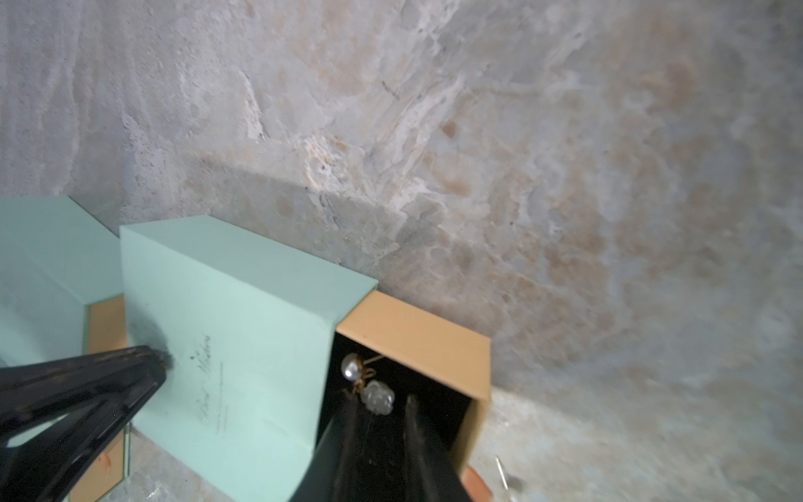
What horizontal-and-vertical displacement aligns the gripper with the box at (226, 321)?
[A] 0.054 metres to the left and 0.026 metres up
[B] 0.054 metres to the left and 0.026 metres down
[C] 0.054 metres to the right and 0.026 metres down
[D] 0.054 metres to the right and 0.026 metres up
A

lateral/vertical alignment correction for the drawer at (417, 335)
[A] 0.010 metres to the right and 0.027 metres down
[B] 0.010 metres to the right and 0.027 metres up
B

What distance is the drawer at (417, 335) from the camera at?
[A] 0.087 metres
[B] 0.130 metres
A

